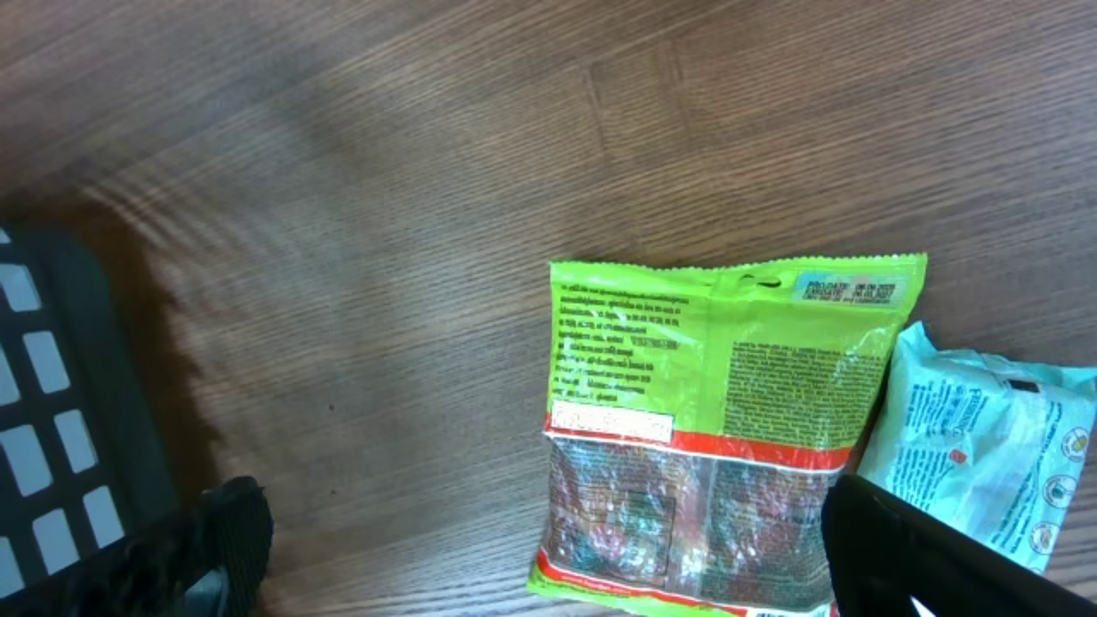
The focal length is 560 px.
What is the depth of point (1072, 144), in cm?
21.9
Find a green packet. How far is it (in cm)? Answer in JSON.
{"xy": [720, 427], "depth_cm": 22.1}
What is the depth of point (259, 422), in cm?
28.4
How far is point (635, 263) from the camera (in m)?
0.25
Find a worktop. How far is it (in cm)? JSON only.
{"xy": [343, 204], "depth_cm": 26.4}
